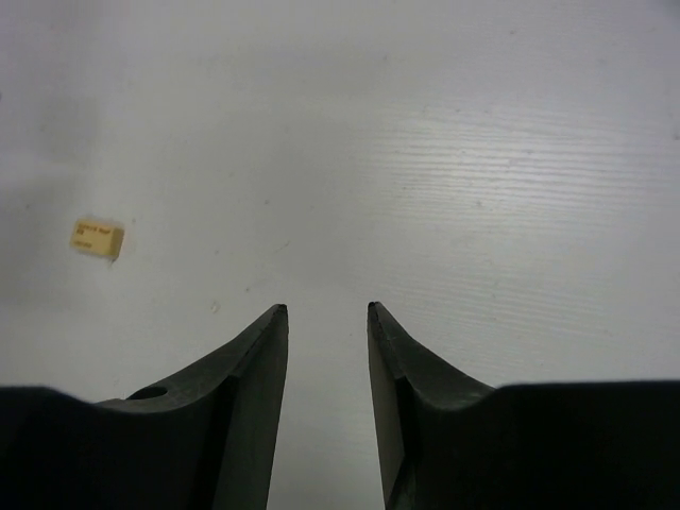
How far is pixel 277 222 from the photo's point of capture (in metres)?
0.30

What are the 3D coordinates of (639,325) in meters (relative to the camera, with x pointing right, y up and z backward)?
(0.186, -0.042, -0.260)

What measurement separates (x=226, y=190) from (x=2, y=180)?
0.624ft

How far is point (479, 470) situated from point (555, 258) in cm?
26.3

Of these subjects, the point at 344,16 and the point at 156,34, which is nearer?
the point at 344,16

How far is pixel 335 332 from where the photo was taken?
0.940 ft

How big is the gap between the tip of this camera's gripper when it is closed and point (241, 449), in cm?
7.2

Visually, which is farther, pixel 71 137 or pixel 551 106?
pixel 71 137

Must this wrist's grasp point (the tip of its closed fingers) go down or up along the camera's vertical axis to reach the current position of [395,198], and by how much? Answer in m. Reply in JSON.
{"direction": "up", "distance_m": 0.060}

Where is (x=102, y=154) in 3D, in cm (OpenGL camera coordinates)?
(-18.4, 8.0, -32.0)

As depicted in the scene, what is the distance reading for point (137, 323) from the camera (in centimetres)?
30.7

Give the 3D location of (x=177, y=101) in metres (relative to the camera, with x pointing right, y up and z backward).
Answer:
(-0.124, 0.118, -0.314)

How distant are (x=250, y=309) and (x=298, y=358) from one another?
0.05 meters

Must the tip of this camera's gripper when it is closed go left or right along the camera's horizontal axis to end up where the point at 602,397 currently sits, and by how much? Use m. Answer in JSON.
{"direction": "right", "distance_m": 0.026}

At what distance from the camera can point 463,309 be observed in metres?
0.28

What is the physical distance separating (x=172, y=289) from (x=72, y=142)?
14.4cm

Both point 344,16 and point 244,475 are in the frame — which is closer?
point 244,475

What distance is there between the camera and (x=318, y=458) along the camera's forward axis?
0.927ft

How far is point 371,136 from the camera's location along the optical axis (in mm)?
292

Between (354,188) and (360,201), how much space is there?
0.40 inches

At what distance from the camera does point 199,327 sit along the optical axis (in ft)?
0.99

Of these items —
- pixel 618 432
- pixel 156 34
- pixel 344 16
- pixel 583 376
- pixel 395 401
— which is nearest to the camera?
pixel 618 432

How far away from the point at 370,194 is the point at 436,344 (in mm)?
110

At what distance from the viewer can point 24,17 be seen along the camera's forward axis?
33.8 cm

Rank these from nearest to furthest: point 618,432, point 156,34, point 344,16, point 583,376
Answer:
point 618,432
point 583,376
point 344,16
point 156,34

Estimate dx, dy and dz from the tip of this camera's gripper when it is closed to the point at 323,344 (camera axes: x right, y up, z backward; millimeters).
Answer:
(-8, -40, -138)

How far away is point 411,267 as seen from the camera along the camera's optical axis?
28.2cm
